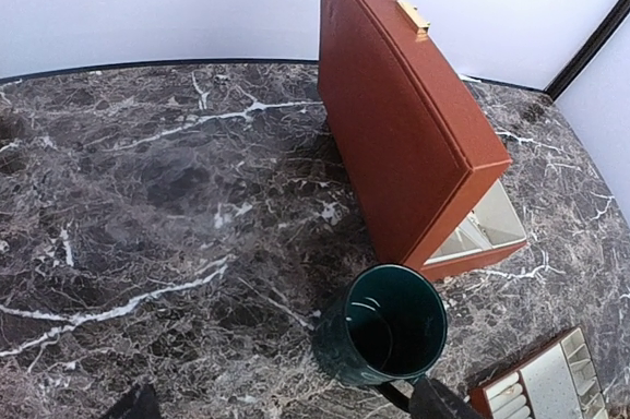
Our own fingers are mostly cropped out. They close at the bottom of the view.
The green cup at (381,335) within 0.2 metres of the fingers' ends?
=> no
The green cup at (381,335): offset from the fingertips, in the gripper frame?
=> right: 0.091 metres, down: 0.153 metres and forward: 0.187 metres
